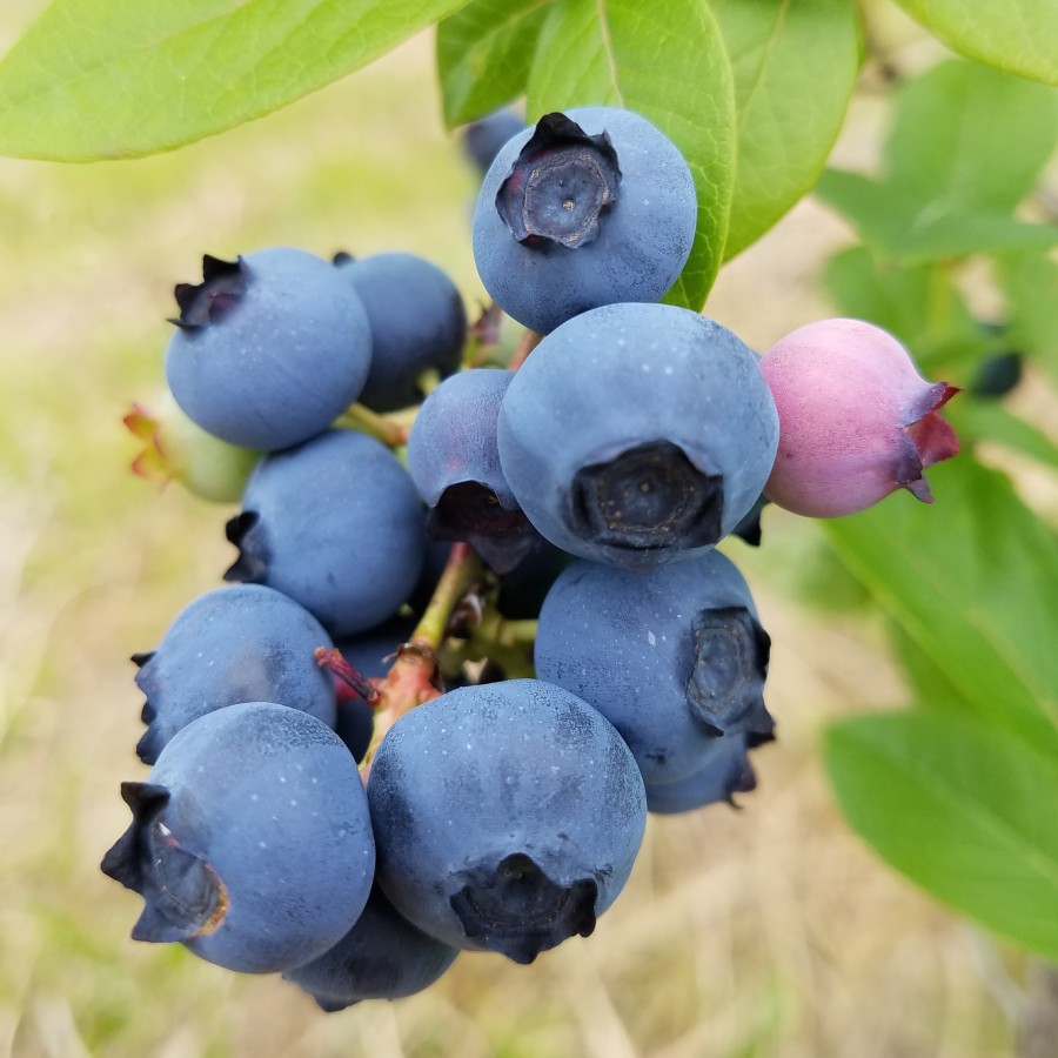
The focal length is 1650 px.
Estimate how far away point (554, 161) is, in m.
0.10
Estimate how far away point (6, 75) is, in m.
0.10
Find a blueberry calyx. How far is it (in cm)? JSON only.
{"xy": [647, 500], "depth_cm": 9.0}
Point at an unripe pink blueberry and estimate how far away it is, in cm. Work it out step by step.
Position in the image: (850, 419)
Opposite edges: (829, 320), (869, 506)
Apparent size = √((869 − 829)² + (506 − 320)²) = 190 px
Physical size ≈ 1.2 cm
Distance = focal length × physical size ÷ apparent size = 1650 × 1.2 ÷ 190 = 10.4 cm
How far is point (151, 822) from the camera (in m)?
0.09
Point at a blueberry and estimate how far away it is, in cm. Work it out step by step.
Position in the image: (504, 816)
Opposite edges: (382, 886), (627, 748)
Apparent size = √((627 − 382)² + (886 − 748)²) = 281 px
Physical size ≈ 1.6 cm
Distance = focal length × physical size ÷ apparent size = 1650 × 1.6 ÷ 281 = 9.4 cm
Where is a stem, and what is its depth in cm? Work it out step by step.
Position in the image: (423, 649)
Opposite edges: (362, 776), (473, 548)
Apparent size = √((473 − 362)² + (776 − 548)²) = 254 px
Physical size ≈ 1.6 cm
Distance = focal length × physical size ÷ apparent size = 1650 × 1.6 ÷ 254 = 10.4 cm
